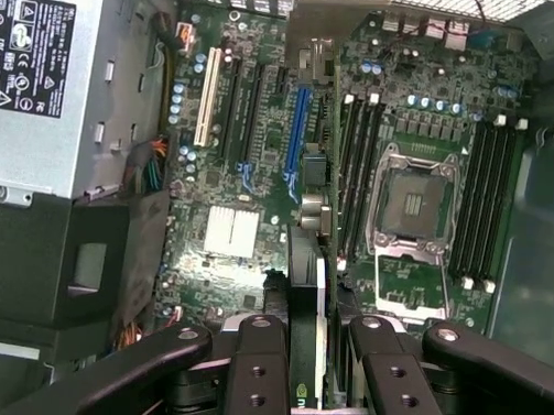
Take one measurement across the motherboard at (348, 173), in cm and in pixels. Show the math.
Physical size ≈ 31.2 cm
Opposite edges: (168, 161), (513, 184)
Size in pixels = √((513 - 168)² + (184 - 161)²) = 346 px
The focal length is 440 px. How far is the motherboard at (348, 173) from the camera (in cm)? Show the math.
Depth = focal length · physical size / size in pixels = 440 · 31.2 / 346 = 39.7 cm
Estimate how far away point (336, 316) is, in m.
0.12
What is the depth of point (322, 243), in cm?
14.5
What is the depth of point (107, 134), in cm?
28.1
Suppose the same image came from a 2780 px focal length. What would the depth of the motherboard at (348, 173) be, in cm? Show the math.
Depth = focal length · physical size / size in pixels = 2780 · 31.2 / 346 = 250.7 cm
